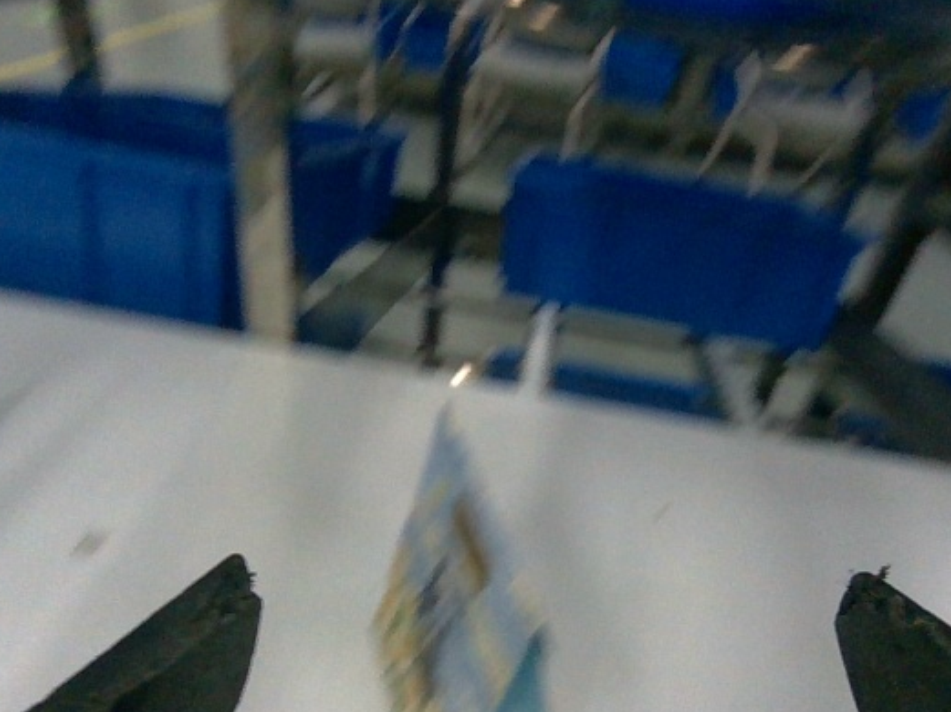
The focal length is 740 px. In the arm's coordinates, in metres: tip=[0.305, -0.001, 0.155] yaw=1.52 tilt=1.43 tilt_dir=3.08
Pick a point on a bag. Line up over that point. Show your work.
Bag: pixel (460, 641)
Going straight down, the gripper lands: below the image
Offset right in the image ≈ -0.001 m
Offset up in the image ≈ 0.115 m
Image right, in the arm's axes = (cos(yaw), sin(yaw)) = (cos(1.52), sin(1.52)) = (0.051, 0.999)
Image up, in the arm's axes = (-sin(yaw), cos(yaw)) = (-0.999, 0.051)
Move = offset right × image right + offset up × image up = -0.001 × (0.051, 0.999) + 0.115 × (-0.999, 0.051) = (-0.115, 0.005) m
New position = tip + move = (0.305, -0.001) + (-0.115, 0.005) = (0.190, 0.004) m
Length of the move = √((-0.115)² + 0.005²) = 0.115 m
Lined up before moving (within 0.02 m)? 0.115 ≥ 0.02, so no
